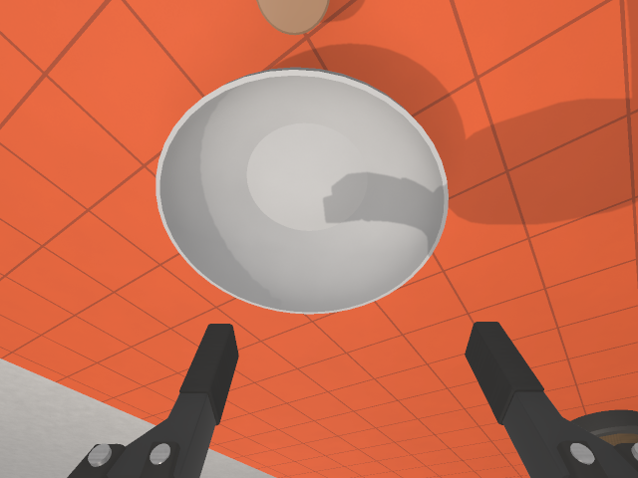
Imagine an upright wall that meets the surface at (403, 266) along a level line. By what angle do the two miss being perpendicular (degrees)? 77
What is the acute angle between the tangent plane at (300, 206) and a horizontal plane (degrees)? 0
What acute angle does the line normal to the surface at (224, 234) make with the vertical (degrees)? 47
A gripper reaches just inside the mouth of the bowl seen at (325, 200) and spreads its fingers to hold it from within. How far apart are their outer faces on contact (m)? 0.13
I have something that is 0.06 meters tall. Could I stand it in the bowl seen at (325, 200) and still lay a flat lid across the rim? no
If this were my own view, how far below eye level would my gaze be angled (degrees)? 51
